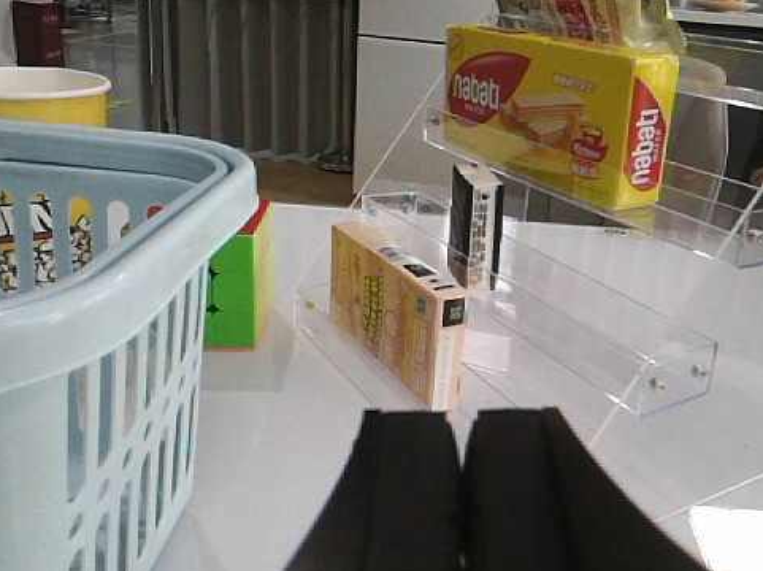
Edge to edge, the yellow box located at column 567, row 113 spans 9 cm.
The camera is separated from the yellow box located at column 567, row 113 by 49 cm.
